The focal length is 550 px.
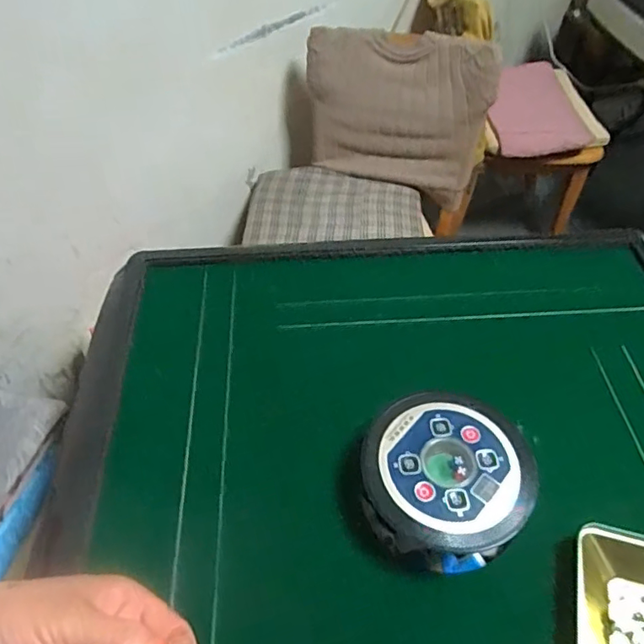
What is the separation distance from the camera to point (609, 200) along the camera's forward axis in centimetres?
229.0

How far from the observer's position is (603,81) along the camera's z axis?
2138 millimetres

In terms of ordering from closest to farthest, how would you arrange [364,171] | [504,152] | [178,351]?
[178,351]
[364,171]
[504,152]

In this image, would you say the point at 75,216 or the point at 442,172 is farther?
the point at 442,172

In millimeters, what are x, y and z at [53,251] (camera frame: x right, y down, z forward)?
(-536, -140, 1096)

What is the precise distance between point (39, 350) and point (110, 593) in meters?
1.022

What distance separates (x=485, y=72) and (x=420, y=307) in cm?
58.8

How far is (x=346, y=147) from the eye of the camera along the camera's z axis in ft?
4.388

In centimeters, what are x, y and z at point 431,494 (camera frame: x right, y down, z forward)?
(11.9, 18.9, 60.1)

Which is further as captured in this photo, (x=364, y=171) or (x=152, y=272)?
(x=364, y=171)

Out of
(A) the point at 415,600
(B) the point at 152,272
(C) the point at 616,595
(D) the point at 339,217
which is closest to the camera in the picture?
(C) the point at 616,595

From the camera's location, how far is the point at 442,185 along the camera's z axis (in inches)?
53.24

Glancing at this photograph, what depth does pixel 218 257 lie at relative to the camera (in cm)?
92.0

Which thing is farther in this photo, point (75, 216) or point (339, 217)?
point (339, 217)

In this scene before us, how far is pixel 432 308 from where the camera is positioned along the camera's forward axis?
85.7 centimetres

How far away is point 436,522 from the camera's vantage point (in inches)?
22.81

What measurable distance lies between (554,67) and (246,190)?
44.66 inches

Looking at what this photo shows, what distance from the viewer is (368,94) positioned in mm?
1238

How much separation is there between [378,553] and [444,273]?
43.9 cm

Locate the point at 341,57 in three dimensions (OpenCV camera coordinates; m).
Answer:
(0.044, -0.581, 1.208)

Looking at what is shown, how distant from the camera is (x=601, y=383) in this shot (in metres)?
0.829

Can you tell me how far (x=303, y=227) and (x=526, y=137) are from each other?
2.550ft

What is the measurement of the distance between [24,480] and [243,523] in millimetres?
423
